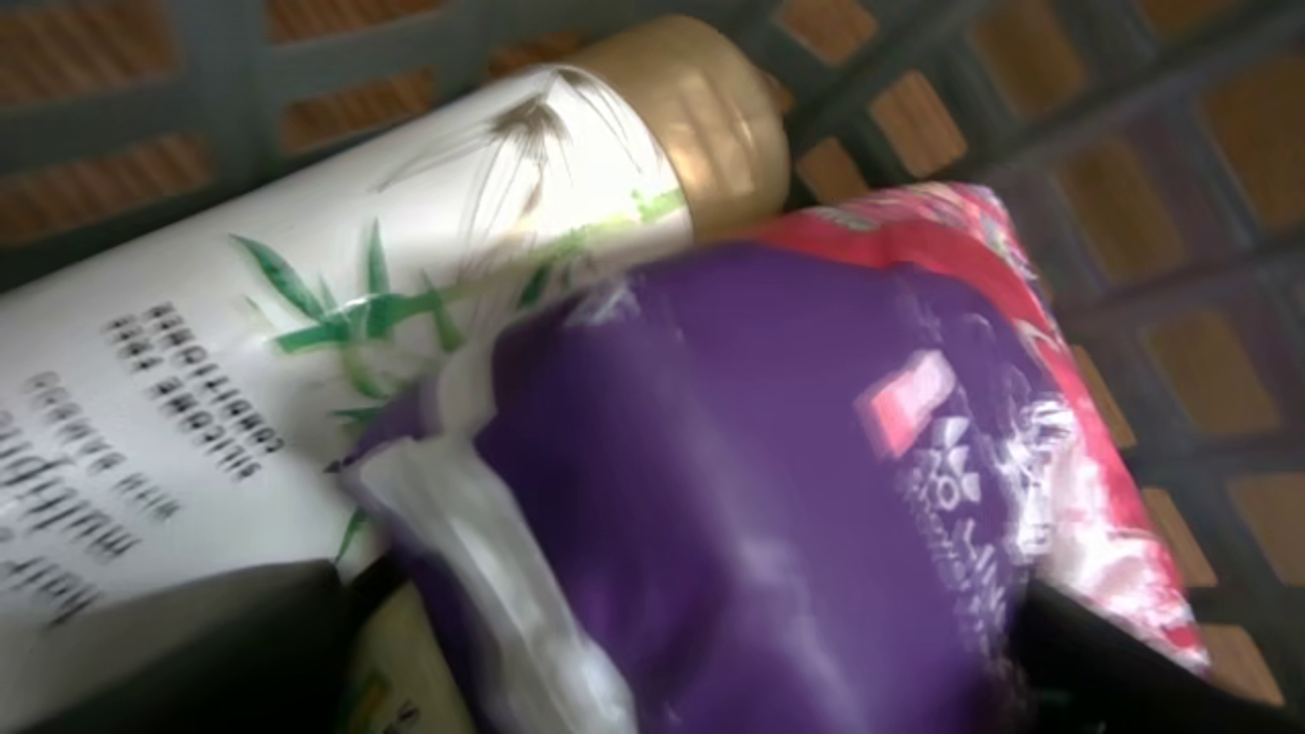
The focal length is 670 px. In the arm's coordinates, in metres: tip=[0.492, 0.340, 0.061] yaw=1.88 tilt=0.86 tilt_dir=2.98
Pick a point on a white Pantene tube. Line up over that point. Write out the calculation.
White Pantene tube: pixel (206, 355)
Going straight down, the gripper lands at: (647, 602)
Gap right in the image ≈ -0.059 m
Gap up in the image ≈ 0.027 m
Image right, in the arm's axes = (cos(yaw), sin(yaw)) = (cos(1.88), sin(1.88)) = (-0.304, 0.953)
Image up, in the arm's axes = (-sin(yaw), cos(yaw)) = (-0.953, -0.304)
Move = gap right × image right + gap up × image up = -0.059 × (-0.304, 0.953) + 0.027 × (-0.953, -0.304) = (-0.008, -0.064) m
Target = tip + move = (0.492, 0.340) + (-0.008, -0.064) = (0.484, 0.276) m
Distance to move = √((-0.008)² + (-0.064)²) = 0.064 m
Lined up before moving (within 0.02 m)? 0.064 ≥ 0.02, so no
